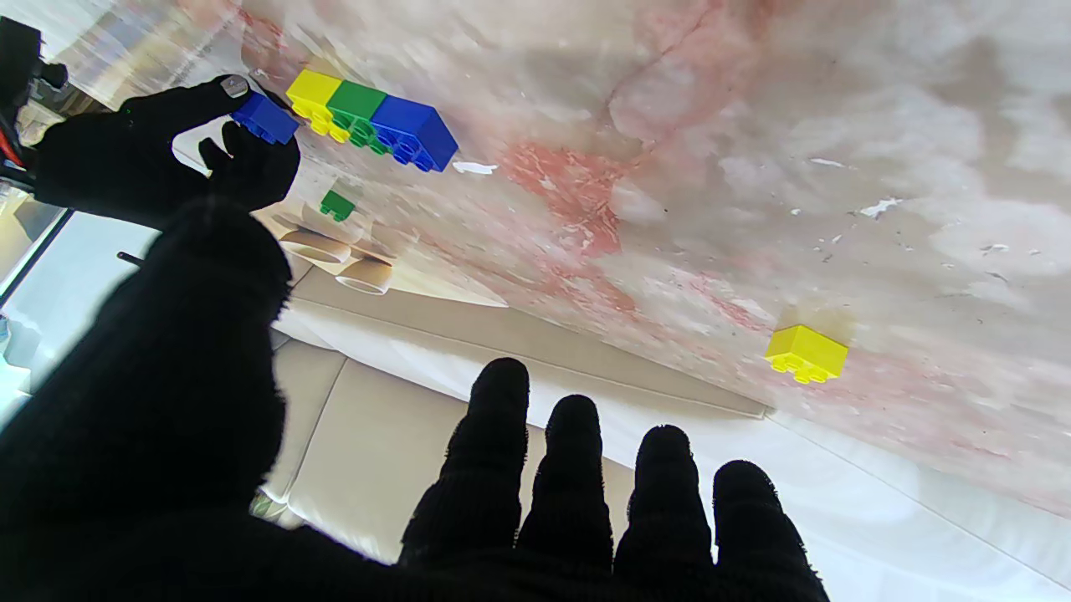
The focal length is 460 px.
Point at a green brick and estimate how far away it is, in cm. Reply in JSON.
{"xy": [355, 101], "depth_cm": 24.0}
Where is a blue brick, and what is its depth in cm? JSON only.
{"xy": [411, 128], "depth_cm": 22.7}
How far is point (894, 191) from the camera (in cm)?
14.7
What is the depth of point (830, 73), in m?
0.121
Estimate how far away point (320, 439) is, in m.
0.672
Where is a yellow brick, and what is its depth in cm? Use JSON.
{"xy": [805, 354], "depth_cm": 26.5}
